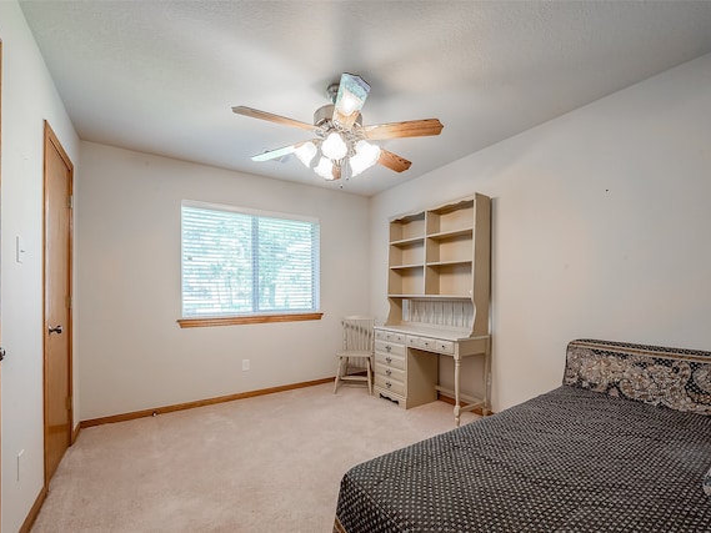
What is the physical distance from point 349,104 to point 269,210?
2309 millimetres

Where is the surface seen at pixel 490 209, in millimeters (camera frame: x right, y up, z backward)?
(1245, 532, -3172)

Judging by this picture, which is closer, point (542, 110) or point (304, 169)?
point (542, 110)

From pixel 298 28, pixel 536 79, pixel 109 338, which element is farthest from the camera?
pixel 109 338

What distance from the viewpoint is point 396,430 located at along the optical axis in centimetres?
288

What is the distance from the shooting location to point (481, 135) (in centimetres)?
295

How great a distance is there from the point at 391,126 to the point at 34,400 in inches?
96.3

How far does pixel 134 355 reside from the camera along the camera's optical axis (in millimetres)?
3169

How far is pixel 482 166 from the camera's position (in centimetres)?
325

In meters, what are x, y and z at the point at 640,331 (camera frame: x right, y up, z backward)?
(1.82, -0.41, -2.20)

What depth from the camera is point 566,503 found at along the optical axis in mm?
1042

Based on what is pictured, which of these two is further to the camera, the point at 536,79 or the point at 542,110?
the point at 542,110

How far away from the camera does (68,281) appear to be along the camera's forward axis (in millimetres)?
2570

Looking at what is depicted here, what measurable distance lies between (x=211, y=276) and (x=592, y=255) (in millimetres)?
3416

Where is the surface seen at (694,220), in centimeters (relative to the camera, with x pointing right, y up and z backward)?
(196, 27, -200)

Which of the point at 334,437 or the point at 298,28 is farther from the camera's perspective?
the point at 334,437

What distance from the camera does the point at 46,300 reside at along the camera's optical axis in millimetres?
2006

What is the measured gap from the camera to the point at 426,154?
3.33m

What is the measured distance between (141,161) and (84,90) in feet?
3.54

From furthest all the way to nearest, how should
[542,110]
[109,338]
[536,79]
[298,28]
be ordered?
[109,338], [542,110], [536,79], [298,28]

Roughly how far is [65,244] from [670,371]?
4.01m

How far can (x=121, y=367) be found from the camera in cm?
311

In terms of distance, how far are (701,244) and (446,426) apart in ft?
7.07
